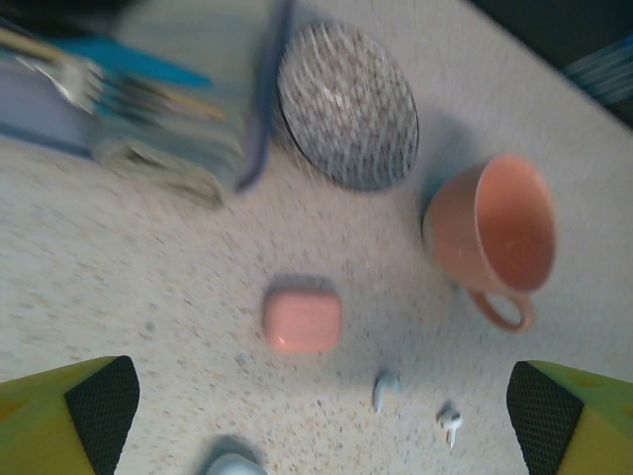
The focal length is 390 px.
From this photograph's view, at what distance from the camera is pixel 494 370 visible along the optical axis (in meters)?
0.395

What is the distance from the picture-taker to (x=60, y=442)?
2.76 inches

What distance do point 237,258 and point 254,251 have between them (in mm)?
14

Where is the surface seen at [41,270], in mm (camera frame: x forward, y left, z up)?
(211, 152, -19)

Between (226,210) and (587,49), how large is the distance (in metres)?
0.540

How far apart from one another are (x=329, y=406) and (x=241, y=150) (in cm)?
19.9

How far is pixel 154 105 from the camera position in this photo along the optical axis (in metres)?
0.234

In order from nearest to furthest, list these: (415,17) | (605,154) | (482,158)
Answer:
(415,17) → (482,158) → (605,154)

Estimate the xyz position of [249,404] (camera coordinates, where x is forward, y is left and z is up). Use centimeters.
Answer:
(26.1, 4.5, -11.4)

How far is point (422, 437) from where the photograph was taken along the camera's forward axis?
0.335m

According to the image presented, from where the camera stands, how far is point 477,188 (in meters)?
0.293

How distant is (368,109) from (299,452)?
0.870 feet

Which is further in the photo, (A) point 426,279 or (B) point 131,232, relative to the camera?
(A) point 426,279

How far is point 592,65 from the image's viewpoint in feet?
1.754

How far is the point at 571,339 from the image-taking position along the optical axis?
1.568 feet

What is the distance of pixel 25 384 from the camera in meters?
0.074

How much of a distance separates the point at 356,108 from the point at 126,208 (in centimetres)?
18.9

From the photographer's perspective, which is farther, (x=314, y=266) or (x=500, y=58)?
(x=500, y=58)

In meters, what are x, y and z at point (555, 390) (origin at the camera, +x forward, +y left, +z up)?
(0.077, -0.048, -0.031)

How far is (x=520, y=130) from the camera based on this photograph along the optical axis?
18.81 inches

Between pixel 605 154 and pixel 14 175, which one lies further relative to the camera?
pixel 605 154

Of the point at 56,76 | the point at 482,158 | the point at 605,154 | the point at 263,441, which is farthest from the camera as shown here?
the point at 605,154

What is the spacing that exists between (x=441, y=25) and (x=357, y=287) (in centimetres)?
31.2
